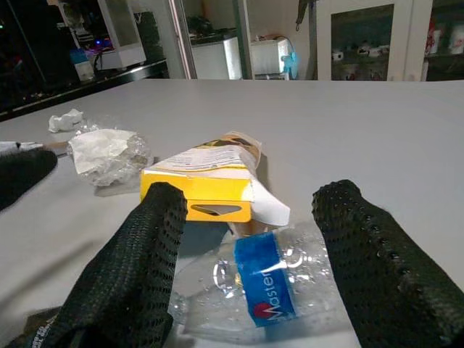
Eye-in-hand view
To fit around the blue label @ <263, 275>, the fingers should spread 23 millimetres.
